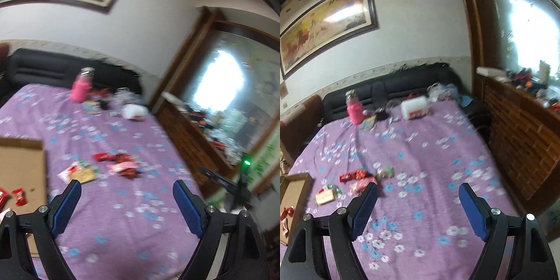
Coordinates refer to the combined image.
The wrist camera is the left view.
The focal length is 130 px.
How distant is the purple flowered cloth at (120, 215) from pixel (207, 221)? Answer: 301 millimeters
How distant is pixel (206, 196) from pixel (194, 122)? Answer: 715 millimeters
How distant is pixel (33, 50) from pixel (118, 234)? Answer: 1866 millimeters
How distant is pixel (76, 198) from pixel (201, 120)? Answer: 1342 millimeters
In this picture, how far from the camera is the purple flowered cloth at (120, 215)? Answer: 306 millimeters
